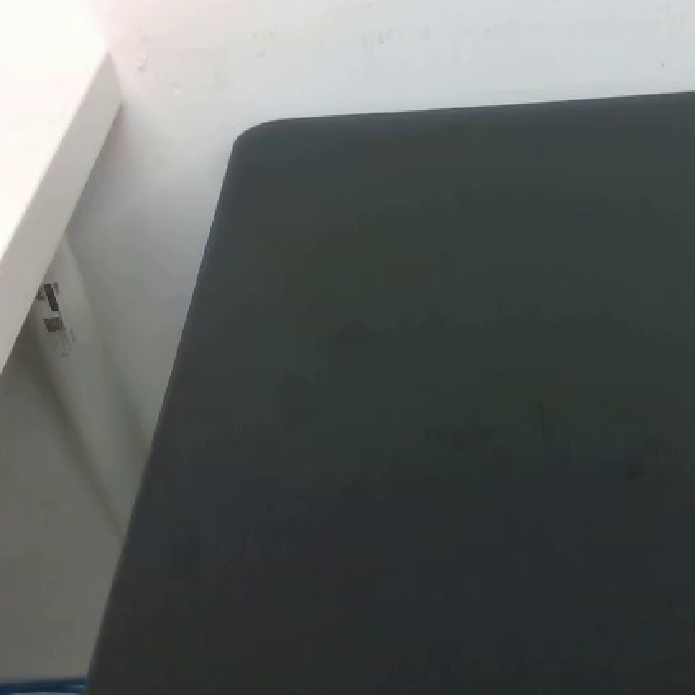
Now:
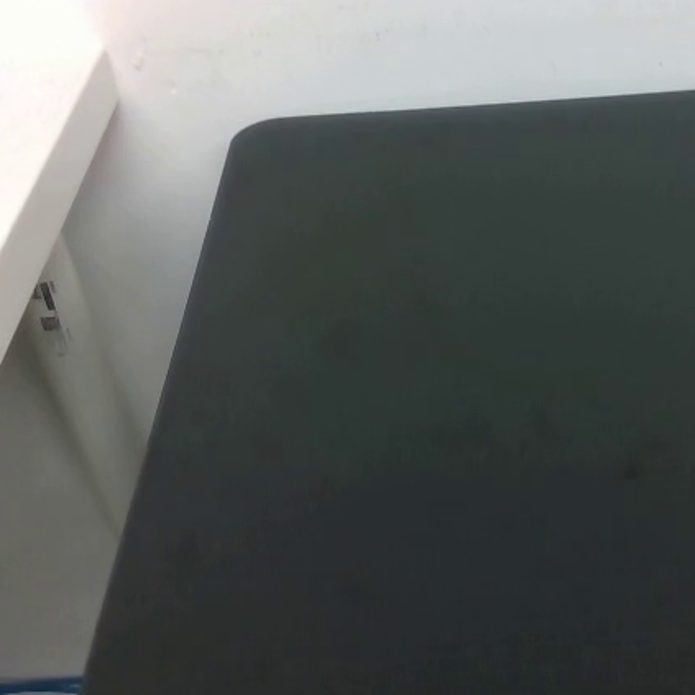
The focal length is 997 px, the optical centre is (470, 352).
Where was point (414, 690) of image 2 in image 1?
[417, 690]
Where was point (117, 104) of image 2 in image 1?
[121, 105]
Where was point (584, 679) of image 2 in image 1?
[586, 679]
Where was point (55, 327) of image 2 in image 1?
[58, 328]
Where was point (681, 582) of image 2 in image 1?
[682, 582]
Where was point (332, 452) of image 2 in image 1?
[335, 453]
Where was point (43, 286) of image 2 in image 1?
[47, 287]
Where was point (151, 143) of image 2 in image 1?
[155, 145]
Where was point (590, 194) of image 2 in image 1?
[592, 195]
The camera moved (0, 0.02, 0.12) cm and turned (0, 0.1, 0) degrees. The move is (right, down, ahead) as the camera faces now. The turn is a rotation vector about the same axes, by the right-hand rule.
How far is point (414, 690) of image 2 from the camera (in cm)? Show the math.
In image 1: (417, 690)
Lens distortion: small
Without the rotation = (417, 690) rotated by (0, -0.1, 0) degrees = (415, 690)
Disparity in x = 415 − 414 = 1 px, too small to triangulate
Estimated depth ≈ 31.9 cm
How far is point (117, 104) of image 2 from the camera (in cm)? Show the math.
In image 1: (121, 105)
Lens distortion: small
Without the rotation = (121, 105) rotated by (0, -0.1, 0) degrees = (119, 105)
Disparity in x = 119 − 117 = 2 px, too small to triangulate
Estimated depth ≈ 66.0 cm
